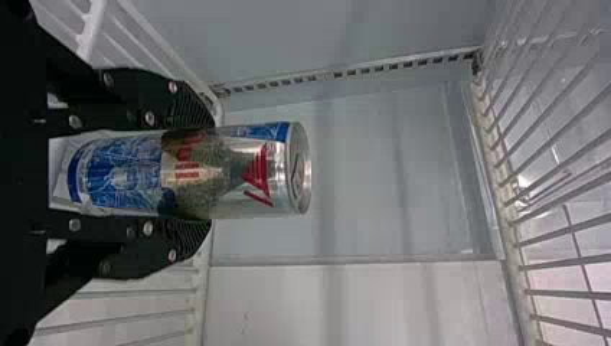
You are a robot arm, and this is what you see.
From the camera's point of view, is the surface at (x=209, y=326) or the surface at (x=85, y=273) farther away?
a. the surface at (x=209, y=326)
b. the surface at (x=85, y=273)
=> a
is the surface at (x=320, y=313) more distant from the lens than the surface at (x=175, y=97)
a. Yes
b. No
=> a
Find the real distance, not the image one, between the surface at (x=320, y=313) and the surface at (x=411, y=196).
a. 13.7 centimeters
b. 3.5 centimeters
c. 6.9 centimeters
d. 1.8 centimeters
=> a
what depth is the surface at (x=411, y=196) at
a. 45.1 centimeters
b. 67.1 centimeters
c. 20.4 centimeters
d. 30.3 centimeters
=> d
Which is the closer of the two, the surface at (x=385, y=18) or the surface at (x=94, y=91)?
a. the surface at (x=94, y=91)
b. the surface at (x=385, y=18)
=> a
